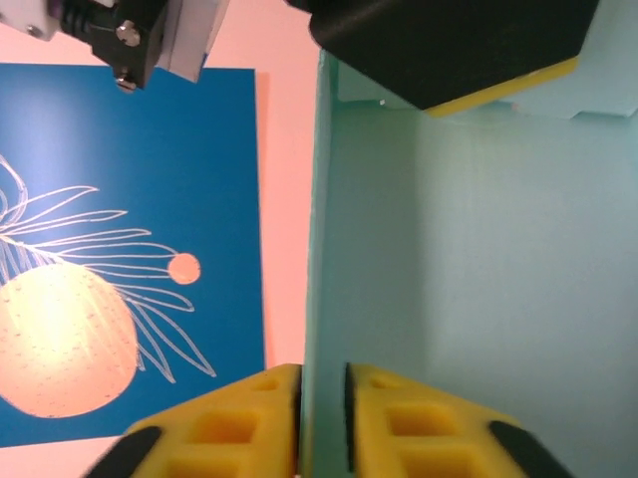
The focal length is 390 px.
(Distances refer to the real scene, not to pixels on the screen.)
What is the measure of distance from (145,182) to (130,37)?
36.9 cm

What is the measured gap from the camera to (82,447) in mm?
443

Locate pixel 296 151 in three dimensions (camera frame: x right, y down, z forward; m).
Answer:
(-0.027, -0.102, 0.460)

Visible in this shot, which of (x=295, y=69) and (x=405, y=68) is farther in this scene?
(x=295, y=69)

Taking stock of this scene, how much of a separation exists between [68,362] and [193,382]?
0.461 ft

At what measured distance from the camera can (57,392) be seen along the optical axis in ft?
1.434

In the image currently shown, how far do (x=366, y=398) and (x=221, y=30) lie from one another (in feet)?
1.558

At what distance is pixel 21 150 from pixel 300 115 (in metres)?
0.310

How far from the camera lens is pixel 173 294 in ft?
1.475

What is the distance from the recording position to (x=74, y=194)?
0.432m

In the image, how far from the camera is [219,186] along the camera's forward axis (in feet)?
1.484

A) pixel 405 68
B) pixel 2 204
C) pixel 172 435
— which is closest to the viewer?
pixel 172 435

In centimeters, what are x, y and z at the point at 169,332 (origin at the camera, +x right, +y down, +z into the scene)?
(-17.3, 10.8, 45.0)

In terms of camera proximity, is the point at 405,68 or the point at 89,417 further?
the point at 89,417

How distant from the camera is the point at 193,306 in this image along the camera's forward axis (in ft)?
1.486

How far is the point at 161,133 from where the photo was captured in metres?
0.442

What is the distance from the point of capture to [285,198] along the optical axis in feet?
1.512

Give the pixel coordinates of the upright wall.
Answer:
(498, 259)
